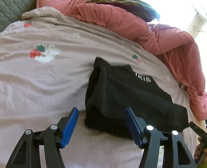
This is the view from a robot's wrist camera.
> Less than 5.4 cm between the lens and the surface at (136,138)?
Nope
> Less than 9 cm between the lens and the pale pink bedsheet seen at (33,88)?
Nope
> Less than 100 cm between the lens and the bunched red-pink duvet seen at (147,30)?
Yep
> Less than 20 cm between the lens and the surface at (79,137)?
Yep
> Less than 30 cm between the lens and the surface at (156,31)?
Nope
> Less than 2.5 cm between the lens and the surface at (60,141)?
Nope
